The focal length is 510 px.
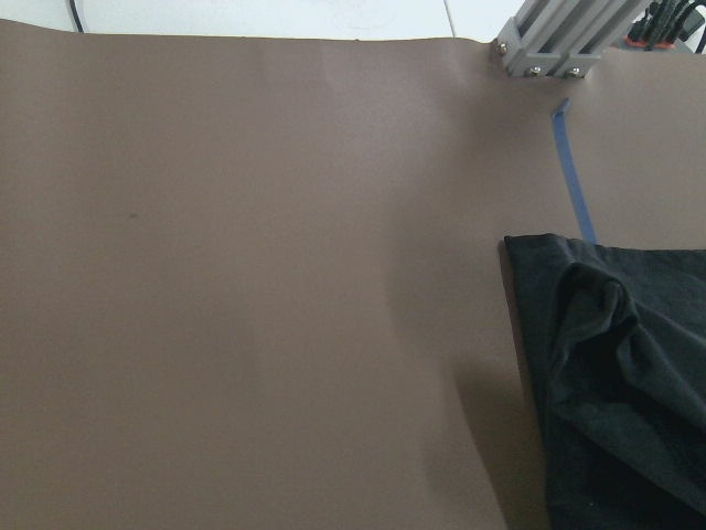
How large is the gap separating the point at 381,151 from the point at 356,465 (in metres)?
0.18

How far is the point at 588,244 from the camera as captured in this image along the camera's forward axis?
333mm

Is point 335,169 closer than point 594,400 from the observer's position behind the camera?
No

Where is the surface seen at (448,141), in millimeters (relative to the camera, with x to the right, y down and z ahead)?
(62, -83, 336)

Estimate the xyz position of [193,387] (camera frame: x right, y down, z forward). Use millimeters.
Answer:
(-81, 60, 259)

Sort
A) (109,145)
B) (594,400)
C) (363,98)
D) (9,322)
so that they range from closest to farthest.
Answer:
1. (594,400)
2. (9,322)
3. (109,145)
4. (363,98)

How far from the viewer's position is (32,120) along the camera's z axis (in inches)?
11.00

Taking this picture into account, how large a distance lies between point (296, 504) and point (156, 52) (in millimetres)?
268

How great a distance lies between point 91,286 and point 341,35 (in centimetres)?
33.3

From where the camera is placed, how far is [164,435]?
249mm

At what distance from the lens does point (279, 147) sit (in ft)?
1.01

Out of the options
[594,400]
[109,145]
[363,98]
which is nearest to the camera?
[594,400]

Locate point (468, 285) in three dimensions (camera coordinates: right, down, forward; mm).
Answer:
(69, 11, 310)

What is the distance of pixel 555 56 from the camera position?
1.130 feet

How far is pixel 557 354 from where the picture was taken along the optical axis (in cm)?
22.7

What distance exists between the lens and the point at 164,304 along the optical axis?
267mm

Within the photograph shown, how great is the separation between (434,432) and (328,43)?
251mm

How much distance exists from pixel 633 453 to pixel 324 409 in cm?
14.5

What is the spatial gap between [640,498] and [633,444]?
0.199ft

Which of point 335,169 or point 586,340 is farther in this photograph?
point 335,169

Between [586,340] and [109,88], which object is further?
[109,88]

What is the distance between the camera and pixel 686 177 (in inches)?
14.79

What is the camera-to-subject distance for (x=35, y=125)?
0.28 m
